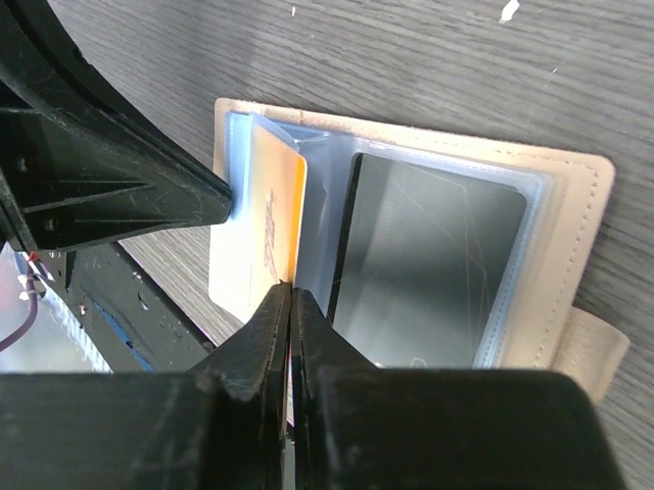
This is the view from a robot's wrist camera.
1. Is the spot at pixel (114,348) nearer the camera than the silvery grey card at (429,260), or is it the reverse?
the silvery grey card at (429,260)
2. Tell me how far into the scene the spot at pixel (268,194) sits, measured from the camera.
0.164m
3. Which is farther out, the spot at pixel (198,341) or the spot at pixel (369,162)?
the spot at pixel (198,341)
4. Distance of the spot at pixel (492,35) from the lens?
0.126m
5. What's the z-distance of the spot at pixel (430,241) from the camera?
0.143m
